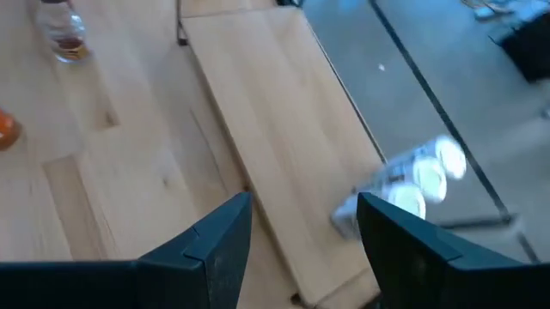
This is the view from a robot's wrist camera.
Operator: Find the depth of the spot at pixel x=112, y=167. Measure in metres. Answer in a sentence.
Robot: The camera is separated from the spot at pixel x=112, y=167 by 0.327 metres.
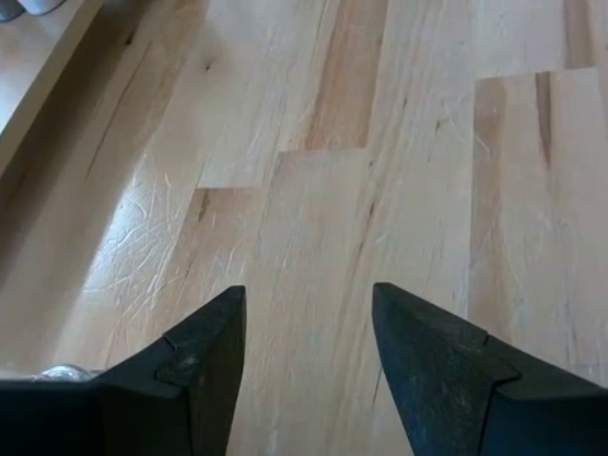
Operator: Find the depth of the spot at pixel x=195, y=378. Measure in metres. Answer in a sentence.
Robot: The camera is separated from the spot at pixel x=195, y=378 by 0.060 metres.
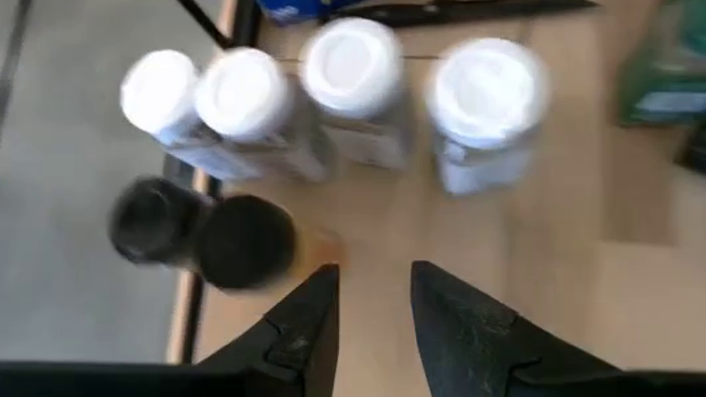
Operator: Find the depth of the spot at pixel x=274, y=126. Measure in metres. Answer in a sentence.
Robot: The camera is separated from the spot at pixel x=274, y=126 by 0.205 metres.
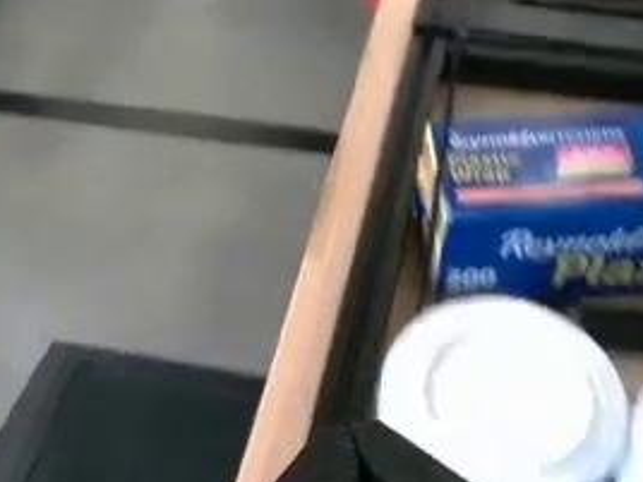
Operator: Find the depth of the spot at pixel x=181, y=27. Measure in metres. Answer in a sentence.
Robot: The camera is separated from the spot at pixel x=181, y=27 by 1.863 metres.
